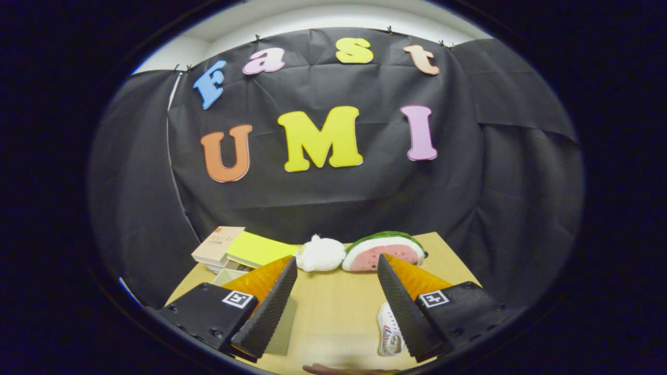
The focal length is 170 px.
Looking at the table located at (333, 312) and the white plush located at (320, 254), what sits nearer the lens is the table.
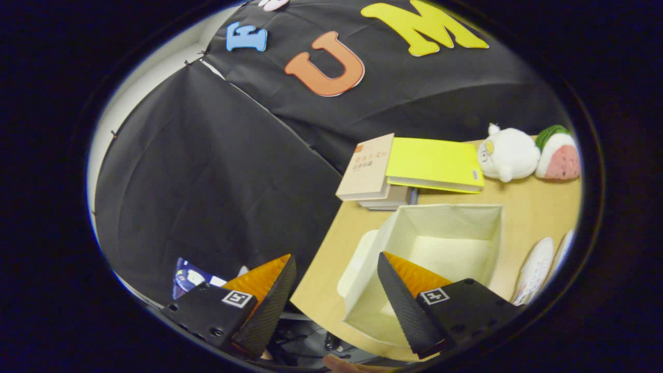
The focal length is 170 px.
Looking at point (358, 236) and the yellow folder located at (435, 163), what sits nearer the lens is the yellow folder located at (435, 163).
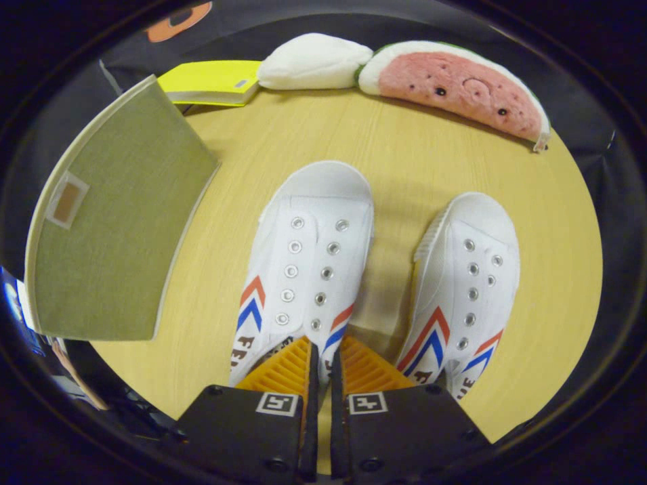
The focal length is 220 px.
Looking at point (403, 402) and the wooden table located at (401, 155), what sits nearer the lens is point (403, 402).
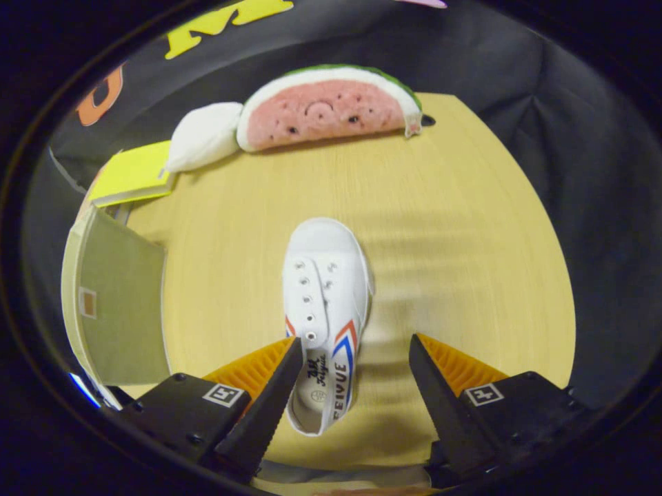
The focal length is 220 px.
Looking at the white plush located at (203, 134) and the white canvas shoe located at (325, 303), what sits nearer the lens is the white canvas shoe.
